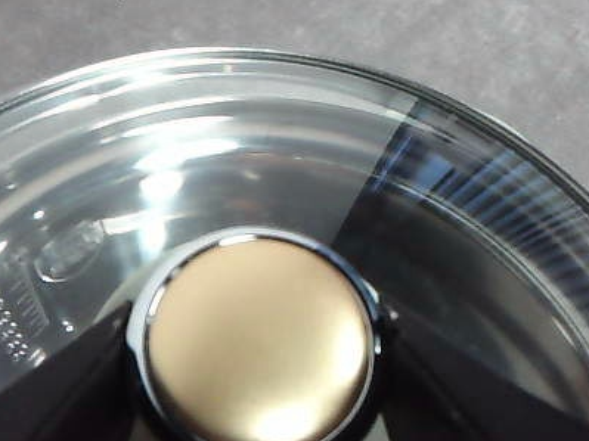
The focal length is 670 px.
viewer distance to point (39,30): 45 centimetres.
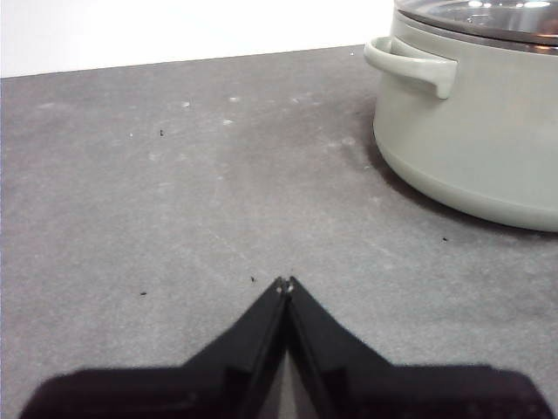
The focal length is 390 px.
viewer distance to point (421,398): 5 centimetres.
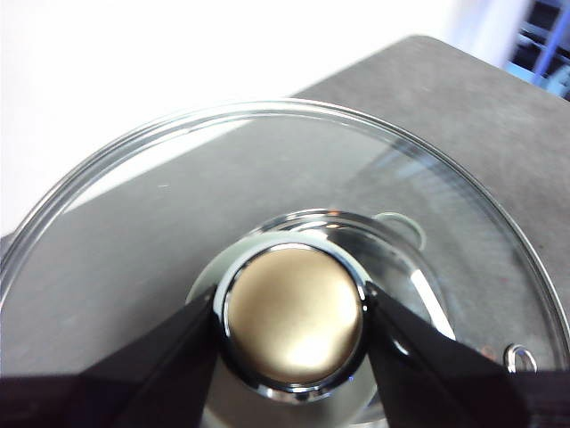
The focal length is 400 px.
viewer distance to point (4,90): 51 centimetres.
